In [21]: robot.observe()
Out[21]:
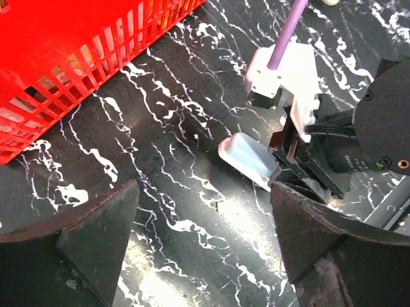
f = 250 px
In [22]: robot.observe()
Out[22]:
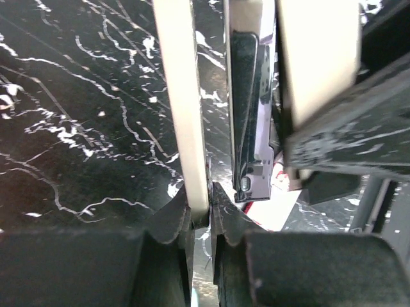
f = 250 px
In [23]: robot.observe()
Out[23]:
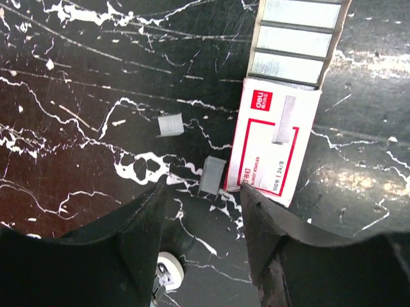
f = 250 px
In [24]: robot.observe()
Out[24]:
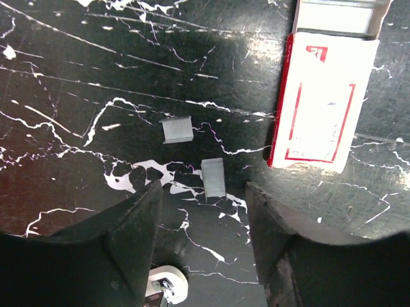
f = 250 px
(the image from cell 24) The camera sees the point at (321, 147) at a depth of 13 cm.
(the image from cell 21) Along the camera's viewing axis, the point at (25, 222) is 29 cm out.
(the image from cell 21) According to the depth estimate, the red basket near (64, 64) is 23 cm from the camera.
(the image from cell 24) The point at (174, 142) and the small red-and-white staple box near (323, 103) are 8 cm apart.
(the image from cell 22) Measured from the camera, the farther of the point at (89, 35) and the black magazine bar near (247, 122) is the point at (89, 35).
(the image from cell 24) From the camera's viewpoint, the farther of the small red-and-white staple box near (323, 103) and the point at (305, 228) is the small red-and-white staple box near (323, 103).
